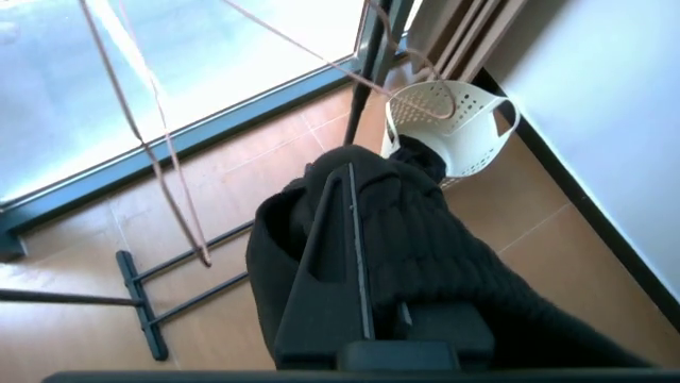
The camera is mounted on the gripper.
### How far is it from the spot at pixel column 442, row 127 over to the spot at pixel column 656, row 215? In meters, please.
0.80 m

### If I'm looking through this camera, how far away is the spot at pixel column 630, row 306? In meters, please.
1.32 m

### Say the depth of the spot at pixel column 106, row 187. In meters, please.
1.25 m

